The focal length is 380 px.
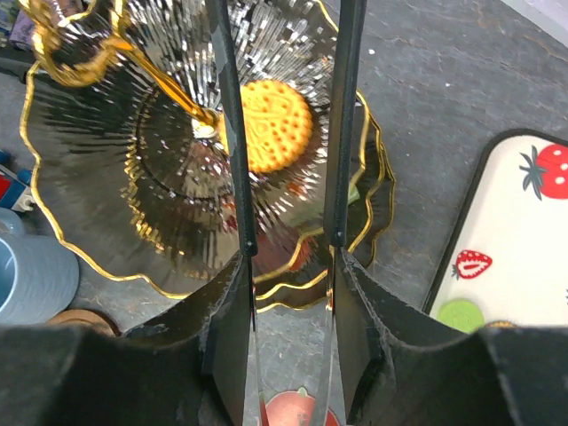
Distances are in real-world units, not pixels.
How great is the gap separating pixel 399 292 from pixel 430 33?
0.31 metres

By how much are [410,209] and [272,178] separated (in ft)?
0.87

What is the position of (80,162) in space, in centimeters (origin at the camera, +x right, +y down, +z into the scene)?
(-10.5, -2.6, 20.2)

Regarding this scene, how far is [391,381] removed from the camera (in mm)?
60

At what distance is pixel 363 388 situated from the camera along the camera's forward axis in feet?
0.28

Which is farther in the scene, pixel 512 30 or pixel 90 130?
pixel 512 30

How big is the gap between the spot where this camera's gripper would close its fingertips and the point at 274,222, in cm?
4.1

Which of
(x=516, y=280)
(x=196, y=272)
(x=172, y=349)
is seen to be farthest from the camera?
(x=516, y=280)

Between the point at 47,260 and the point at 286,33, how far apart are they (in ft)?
1.21

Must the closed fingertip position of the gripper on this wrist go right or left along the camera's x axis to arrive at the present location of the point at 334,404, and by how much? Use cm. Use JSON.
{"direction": "right", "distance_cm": 4.8}

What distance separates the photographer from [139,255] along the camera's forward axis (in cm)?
19.5

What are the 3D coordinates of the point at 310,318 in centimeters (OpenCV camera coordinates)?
(2.9, 11.4, 41.3)

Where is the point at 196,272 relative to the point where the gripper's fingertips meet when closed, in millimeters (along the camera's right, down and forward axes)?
(-46, 12, 38)

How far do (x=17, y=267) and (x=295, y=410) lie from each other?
31.3 cm

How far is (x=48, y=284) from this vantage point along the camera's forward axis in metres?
0.41

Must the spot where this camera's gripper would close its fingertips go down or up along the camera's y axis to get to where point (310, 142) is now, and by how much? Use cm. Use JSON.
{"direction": "up", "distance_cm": 5.3}

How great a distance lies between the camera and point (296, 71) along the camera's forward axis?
19.4 centimetres

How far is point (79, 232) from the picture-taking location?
194 millimetres

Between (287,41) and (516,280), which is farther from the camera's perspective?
(516,280)

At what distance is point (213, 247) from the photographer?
191 mm

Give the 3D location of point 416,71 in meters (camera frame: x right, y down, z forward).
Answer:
(0.156, -0.166, 0.443)

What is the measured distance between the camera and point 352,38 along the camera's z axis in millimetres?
109

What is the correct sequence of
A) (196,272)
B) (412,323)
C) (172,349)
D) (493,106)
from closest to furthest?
(172,349) < (412,323) < (196,272) < (493,106)

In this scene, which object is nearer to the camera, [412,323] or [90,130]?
[412,323]

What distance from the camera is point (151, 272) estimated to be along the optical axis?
0.625 ft

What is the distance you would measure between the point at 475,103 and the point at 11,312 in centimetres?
53.8

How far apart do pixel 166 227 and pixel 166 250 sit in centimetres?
1.3
